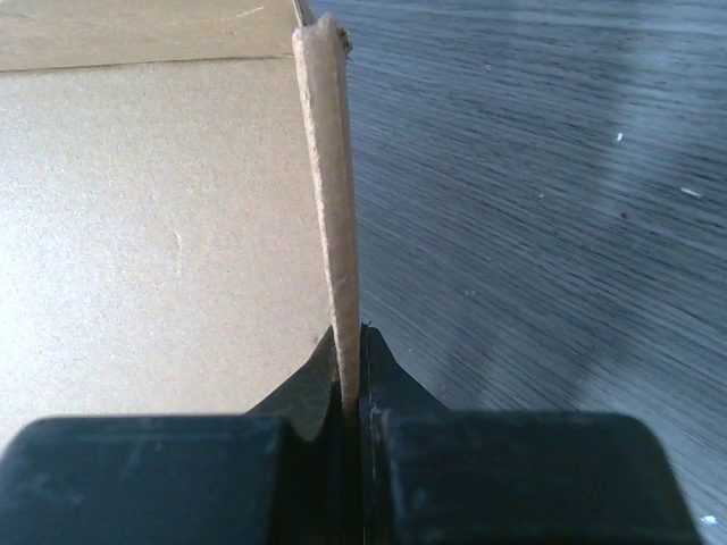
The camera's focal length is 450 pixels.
### Depth reading at the point at (x=233, y=160)? Roughly is fine. Spell it out.
thirteen centimetres

### Find how much deeper the point at (x=362, y=319) is than the point at (x=718, y=170) in this image. Roughly is fine. Spell it out.
twelve centimetres

### How far off is the point at (x=553, y=349) from whoever took this picture? Roughly is fine. Spell it out.
fifteen centimetres

### For this image, determine the depth of the point at (x=420, y=144). Roughly is fine. Spell it out.
seventeen centimetres

